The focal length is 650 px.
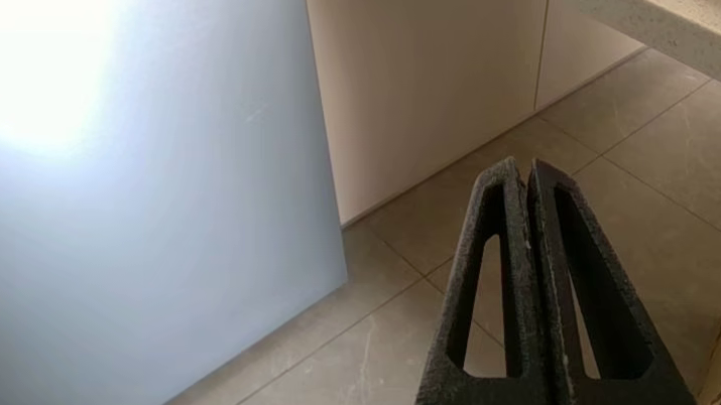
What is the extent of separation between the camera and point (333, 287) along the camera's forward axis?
4.392 ft

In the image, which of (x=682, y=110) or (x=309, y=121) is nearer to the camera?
(x=309, y=121)

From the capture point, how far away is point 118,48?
82.0 centimetres

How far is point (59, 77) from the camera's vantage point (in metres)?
0.799

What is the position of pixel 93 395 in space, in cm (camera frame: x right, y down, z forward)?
(-41.2, 30.3, 110.2)

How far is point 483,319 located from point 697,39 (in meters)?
0.831

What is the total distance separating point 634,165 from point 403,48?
74.2cm

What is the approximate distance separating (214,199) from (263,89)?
187 millimetres

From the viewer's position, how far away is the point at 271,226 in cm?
113.7

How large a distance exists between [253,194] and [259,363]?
1.255ft

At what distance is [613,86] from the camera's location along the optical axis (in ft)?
5.931

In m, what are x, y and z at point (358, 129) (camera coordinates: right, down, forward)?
(0.000, -0.139, 1.262)

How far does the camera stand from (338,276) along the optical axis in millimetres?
1327

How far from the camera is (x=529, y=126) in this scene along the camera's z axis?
170.5cm

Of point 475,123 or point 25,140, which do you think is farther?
point 475,123

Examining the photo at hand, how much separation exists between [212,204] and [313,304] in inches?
14.95

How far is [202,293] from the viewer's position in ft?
3.684

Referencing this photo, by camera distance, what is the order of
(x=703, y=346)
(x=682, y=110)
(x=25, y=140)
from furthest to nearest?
1. (x=682, y=110)
2. (x=703, y=346)
3. (x=25, y=140)

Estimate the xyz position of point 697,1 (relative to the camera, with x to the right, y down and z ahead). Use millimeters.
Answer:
(288, -174, 521)

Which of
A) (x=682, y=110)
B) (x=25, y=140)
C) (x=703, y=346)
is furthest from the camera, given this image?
(x=682, y=110)

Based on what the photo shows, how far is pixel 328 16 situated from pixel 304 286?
0.508 m

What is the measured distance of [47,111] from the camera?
0.814 metres

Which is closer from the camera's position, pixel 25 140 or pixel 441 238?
pixel 25 140
